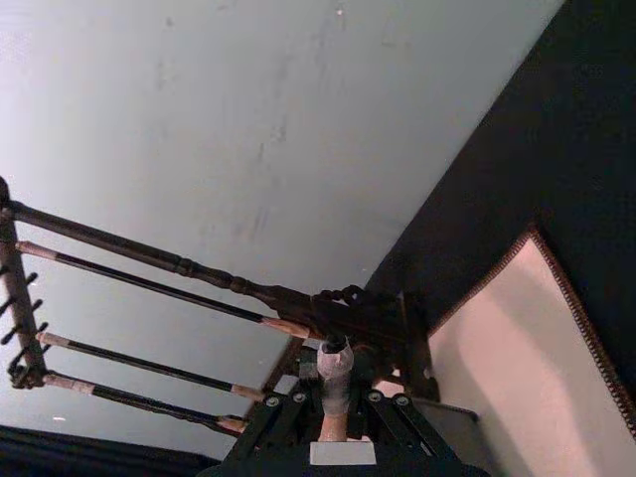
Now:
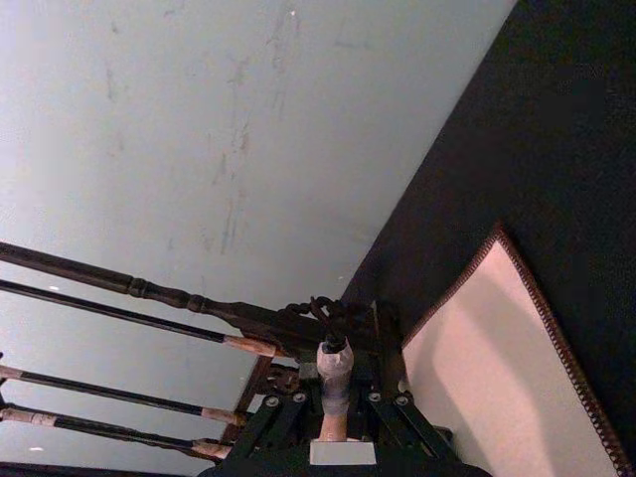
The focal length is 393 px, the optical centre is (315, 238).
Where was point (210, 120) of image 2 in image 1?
[252, 112]
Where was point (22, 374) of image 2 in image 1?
[69, 342]
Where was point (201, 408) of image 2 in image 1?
[231, 385]
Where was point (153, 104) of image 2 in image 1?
[199, 94]
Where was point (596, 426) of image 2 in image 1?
[622, 410]
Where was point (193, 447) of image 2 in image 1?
[219, 422]
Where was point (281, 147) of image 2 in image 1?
[318, 140]
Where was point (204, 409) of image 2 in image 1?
[233, 386]
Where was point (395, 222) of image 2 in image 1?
[423, 217]
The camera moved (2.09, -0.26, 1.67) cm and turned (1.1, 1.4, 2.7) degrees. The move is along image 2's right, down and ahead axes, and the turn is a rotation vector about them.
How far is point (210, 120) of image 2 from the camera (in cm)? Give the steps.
Match in image 1: (252, 112)
Lens distortion: small
Corrected for the turn = (252, 112) rotated by (-1.1, -1.4, -2.7) degrees = (237, 123)
Disparity in x = 237 - 210 = 27 px
Pixels from centre = 237 - 315 = -78 px
Depth = (focal length * move right - pixels from centre * move ahead) / disparity = (393 * 2.09 - (-78) * 1.67) / 27 = (821.37 - (-130.26)) / 27 = 951.63 / 27 = 35.2 cm
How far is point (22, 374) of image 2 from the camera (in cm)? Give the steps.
Match in image 1: (69, 342)
Lens distortion: small
Corrected for the turn = (69, 342) rotated by (-1.1, -1.4, -2.7) degrees = (59, 364)
Disparity in x = 59 - 22 = 37 px
Pixels from centre = 59 - 315 = -256 px
Depth = (focal length * move right - pixels from centre * move ahead) / disparity = (393 * 2.09 - (-256) * 1.67) / 37 = (821.37 - (-427.52)) / 37 = 1248.89 / 37 = 33.8 cm
